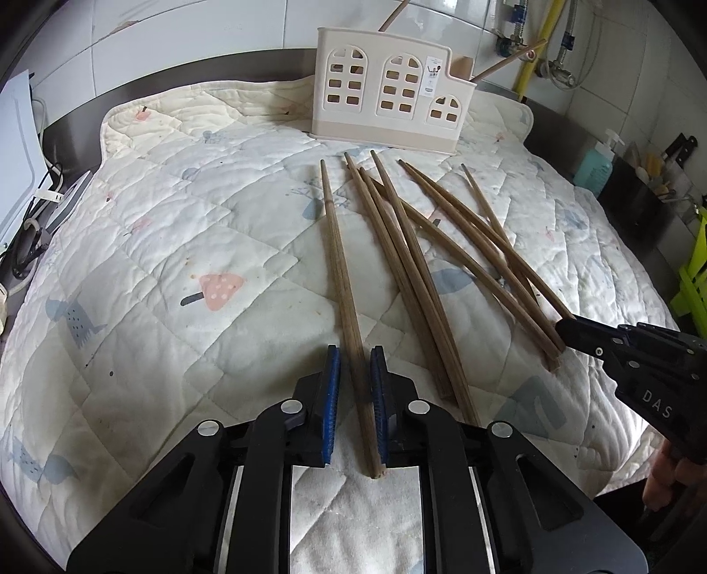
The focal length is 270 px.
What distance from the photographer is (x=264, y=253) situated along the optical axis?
16.2cm

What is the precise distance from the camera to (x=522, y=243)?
20.6 centimetres

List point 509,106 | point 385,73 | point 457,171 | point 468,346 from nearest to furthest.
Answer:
1. point 468,346
2. point 385,73
3. point 457,171
4. point 509,106

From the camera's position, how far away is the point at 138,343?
11.0 cm

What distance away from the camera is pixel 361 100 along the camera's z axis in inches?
10.17

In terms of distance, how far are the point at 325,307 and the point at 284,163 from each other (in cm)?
17.2

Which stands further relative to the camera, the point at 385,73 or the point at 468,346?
the point at 385,73

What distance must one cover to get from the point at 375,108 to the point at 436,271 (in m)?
0.219

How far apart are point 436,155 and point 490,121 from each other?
0.235m

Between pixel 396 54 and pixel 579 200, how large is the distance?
350mm

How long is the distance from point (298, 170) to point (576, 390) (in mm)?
283

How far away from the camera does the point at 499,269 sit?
6.90 inches

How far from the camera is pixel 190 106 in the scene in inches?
10.66

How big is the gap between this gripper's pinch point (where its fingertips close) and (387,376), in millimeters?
35

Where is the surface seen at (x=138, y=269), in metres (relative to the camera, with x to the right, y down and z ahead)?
(-0.146, -0.011, 0.140)

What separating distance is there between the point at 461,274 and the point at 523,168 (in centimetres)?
31.5

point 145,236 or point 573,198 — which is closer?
point 145,236

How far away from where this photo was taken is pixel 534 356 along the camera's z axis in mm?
136

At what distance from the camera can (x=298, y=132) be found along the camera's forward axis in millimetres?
302

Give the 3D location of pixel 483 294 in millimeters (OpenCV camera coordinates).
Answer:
(82, 6, 161)

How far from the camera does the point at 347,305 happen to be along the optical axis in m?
0.143

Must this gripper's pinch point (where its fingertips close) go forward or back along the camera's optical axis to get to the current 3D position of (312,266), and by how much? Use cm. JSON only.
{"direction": "forward", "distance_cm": 3.0}

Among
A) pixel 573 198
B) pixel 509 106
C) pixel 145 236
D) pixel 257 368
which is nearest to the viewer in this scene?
pixel 257 368

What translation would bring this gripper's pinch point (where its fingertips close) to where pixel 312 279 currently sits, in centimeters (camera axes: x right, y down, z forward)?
(-2.5, -3.8, 2.4)

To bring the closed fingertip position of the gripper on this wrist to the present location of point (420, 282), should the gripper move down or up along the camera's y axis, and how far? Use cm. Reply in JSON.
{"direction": "up", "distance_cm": 3.6}

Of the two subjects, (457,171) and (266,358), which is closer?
(266,358)

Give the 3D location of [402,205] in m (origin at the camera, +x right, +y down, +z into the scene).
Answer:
(0.036, -0.062, 0.204)
